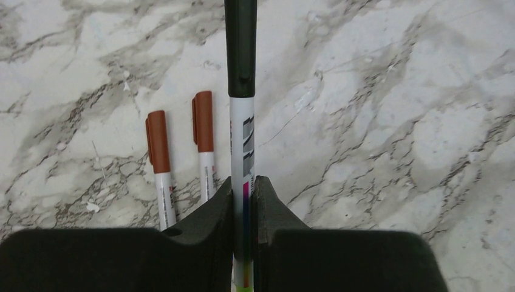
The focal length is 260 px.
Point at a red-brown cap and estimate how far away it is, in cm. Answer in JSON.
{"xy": [156, 118], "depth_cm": 17.5}
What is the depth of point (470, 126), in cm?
20.2
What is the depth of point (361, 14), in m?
0.201
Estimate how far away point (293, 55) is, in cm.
19.5
